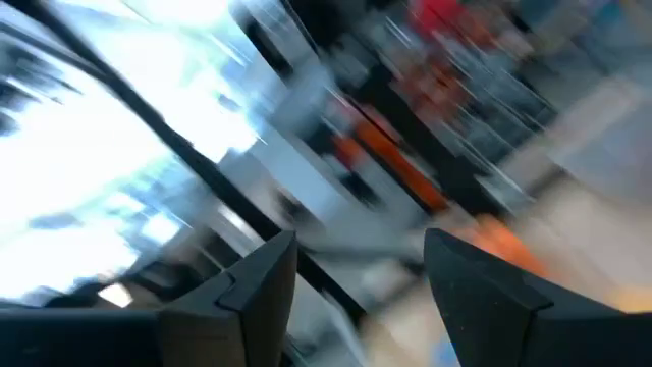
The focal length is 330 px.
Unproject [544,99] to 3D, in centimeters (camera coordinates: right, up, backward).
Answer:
(133.0, 52.8, -199.1)

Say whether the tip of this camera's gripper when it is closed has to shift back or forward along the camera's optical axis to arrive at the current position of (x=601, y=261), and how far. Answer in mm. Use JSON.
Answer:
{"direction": "forward", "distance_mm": 290}

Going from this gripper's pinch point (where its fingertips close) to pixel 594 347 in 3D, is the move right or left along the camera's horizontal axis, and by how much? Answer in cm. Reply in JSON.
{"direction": "right", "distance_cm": 2.7}

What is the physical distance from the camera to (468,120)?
2088 millimetres

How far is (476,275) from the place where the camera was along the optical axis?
0.241ft

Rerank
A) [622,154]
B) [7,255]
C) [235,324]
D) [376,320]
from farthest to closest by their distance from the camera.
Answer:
[7,255]
[376,320]
[622,154]
[235,324]

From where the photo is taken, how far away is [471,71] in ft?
6.660

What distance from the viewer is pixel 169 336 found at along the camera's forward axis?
37mm

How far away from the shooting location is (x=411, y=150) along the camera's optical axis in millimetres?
617

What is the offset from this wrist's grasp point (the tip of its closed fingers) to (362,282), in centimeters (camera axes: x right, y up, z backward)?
(7.6, -21.9, -69.6)

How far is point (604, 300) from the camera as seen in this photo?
36.1cm

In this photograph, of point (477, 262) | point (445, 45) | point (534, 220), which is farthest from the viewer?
point (445, 45)

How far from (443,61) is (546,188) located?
5.508ft

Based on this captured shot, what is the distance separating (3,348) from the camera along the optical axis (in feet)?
0.114

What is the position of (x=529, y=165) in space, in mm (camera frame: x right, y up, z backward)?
(411, 41, -663)

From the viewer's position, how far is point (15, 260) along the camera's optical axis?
4.884 feet

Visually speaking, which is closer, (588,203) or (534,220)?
(588,203)

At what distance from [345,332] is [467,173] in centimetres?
40.4

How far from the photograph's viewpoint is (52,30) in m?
0.882

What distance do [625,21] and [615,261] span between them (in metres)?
3.689

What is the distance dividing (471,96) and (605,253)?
6.109 feet

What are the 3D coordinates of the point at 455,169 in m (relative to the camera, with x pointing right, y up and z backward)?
(0.245, 0.031, -0.623)

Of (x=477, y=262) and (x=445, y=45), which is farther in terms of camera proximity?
(x=445, y=45)

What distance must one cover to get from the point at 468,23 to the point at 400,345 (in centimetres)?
202.7

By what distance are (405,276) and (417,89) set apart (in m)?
1.658

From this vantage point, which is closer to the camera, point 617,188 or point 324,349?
point 617,188

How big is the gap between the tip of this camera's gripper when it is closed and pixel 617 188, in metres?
0.508
